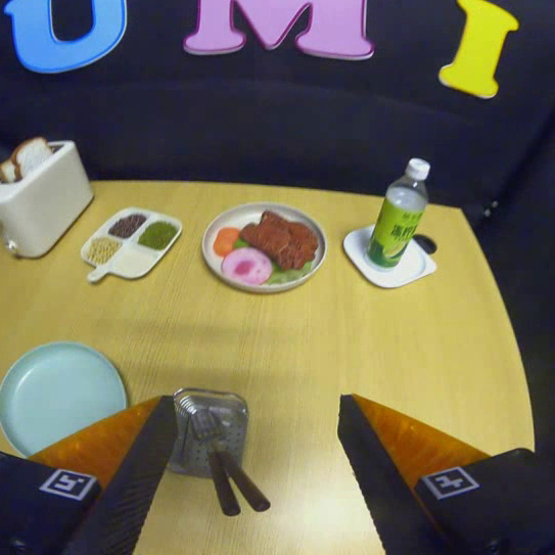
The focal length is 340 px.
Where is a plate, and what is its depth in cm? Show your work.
Position in the image: (242, 214)
Endpoints: (201, 247), (326, 247)
Apparent span = 326 - 201 = 125 px
Real span ≈ 20.2 cm
Distance = focal length * real span / apparent span = 340 * 20.2 / 125 = 54.9 cm
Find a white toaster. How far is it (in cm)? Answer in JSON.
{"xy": [34, 206], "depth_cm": 48.2}
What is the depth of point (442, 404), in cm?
35.4
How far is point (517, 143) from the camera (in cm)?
58.1
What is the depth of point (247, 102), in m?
0.588
